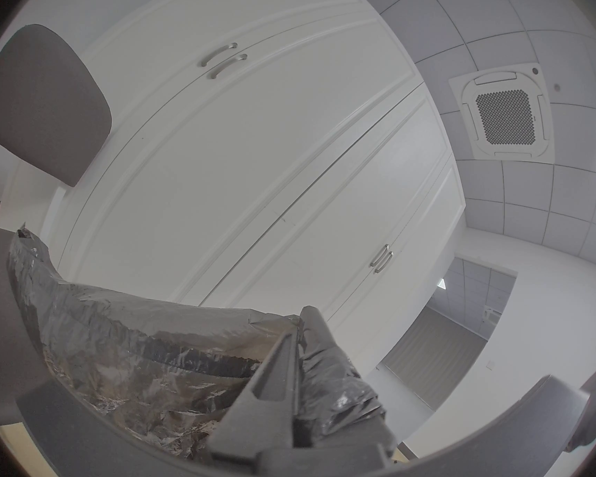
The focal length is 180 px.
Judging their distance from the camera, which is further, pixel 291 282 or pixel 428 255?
pixel 428 255

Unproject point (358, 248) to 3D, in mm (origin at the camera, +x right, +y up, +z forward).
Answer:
(206, -33, 592)

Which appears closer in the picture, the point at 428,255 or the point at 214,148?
the point at 214,148

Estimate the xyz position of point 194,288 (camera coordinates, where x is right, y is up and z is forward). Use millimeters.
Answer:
(-272, -132, 423)

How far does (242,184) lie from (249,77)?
27.8 centimetres

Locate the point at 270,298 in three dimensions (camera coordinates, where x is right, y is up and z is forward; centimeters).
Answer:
(-8.3, -17.9, 51.4)

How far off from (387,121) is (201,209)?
0.65 m

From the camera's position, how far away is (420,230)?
71.3cm

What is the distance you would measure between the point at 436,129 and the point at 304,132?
2.300 feet

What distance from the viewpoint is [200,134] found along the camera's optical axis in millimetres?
346

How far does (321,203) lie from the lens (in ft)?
1.64

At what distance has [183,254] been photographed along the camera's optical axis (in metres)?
0.40

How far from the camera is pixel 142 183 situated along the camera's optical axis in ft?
1.05

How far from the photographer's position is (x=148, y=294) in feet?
1.24

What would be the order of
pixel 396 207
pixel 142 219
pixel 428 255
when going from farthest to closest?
pixel 428 255, pixel 396 207, pixel 142 219

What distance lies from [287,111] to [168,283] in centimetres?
53.7

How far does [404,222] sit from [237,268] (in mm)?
637

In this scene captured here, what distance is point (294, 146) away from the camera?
43.4 centimetres

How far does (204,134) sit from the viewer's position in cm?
34.9

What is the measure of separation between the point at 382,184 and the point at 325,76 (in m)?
0.39

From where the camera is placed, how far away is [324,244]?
53.7cm

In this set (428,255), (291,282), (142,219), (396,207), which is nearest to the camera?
(142,219)

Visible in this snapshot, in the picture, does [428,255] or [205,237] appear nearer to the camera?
[205,237]
